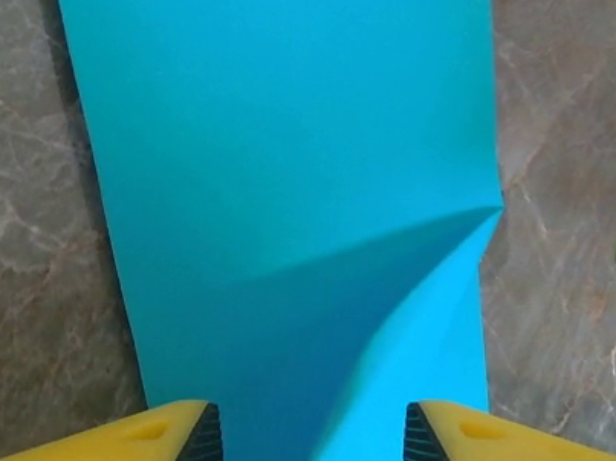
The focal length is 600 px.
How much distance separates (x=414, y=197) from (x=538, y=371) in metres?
0.086

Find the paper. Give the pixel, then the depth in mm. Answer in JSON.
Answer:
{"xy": [282, 66], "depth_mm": 107}

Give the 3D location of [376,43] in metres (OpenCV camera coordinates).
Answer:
(0.014, -0.039, 0.122)

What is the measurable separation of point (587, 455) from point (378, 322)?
64mm

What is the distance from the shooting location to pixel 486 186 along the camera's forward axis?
0.155 m

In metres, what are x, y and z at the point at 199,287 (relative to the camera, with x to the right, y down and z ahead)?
(-0.018, 0.010, 0.102)

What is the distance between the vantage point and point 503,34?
15.5 centimetres

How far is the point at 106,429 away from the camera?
0.261ft

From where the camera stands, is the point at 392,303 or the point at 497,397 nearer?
the point at 392,303

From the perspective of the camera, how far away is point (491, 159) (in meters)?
0.154

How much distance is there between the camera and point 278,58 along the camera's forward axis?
0.349 feet

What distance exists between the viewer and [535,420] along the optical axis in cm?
18.9

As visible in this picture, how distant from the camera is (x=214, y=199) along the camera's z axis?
0.334 ft

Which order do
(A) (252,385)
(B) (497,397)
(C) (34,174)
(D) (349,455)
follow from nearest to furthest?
1. (C) (34,174)
2. (A) (252,385)
3. (D) (349,455)
4. (B) (497,397)

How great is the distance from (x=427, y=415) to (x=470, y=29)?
97mm

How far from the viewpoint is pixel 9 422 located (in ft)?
0.280

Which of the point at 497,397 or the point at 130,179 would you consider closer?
the point at 130,179

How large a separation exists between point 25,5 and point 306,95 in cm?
5.0
